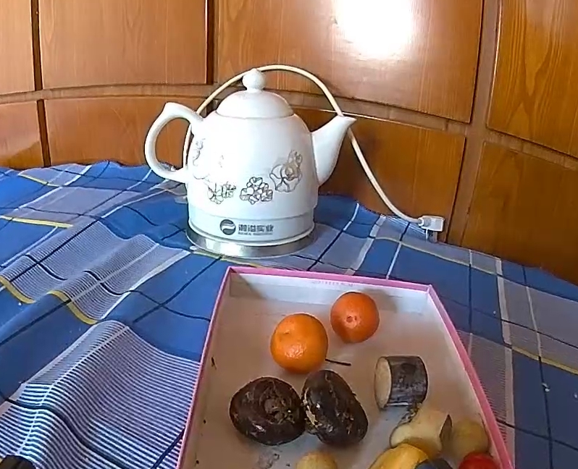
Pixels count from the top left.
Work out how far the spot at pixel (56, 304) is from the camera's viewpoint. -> Roughly 13.4 inches from the viewpoint.
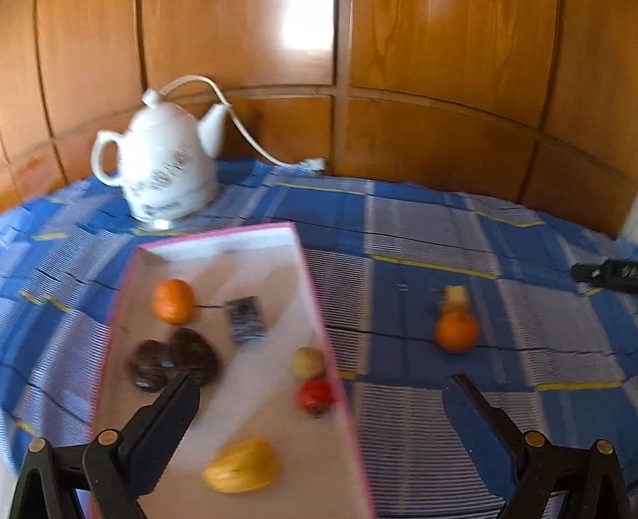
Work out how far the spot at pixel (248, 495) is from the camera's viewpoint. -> Roughly 5.5 inches from the viewpoint.
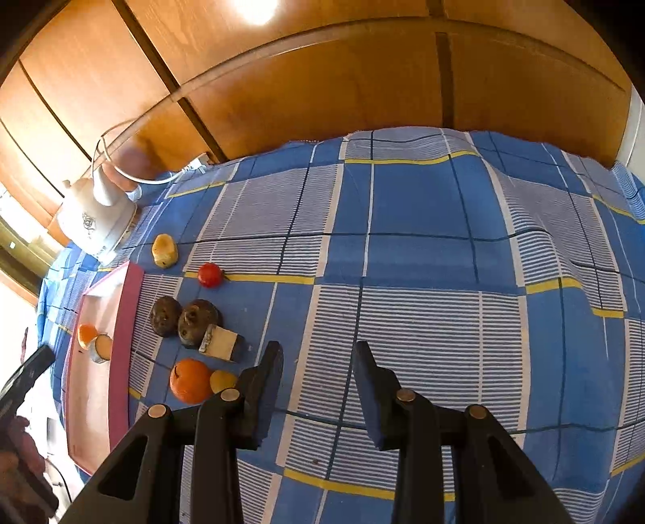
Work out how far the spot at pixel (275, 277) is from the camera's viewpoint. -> Roughly 8.8 inches from the viewpoint.
